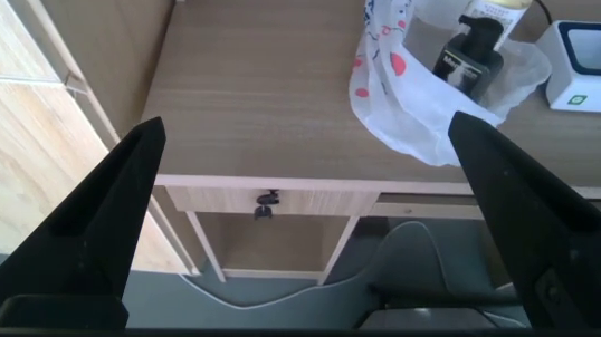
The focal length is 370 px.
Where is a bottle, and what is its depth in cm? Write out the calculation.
Location: (468, 65)
Edges: (449, 41), (500, 69)
Apparent size = √((500 − 449)² + (69 − 41)²) = 58 px
True size ≈ 6.2 cm
Distance from the camera = focal length × true size ÷ apparent size = 370 × 6.2 ÷ 58 = 39.6 cm
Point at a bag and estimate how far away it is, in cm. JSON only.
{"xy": [407, 103], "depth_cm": 42.6}
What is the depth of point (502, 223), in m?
0.100
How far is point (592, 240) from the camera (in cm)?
7.6
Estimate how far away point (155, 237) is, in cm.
75.0
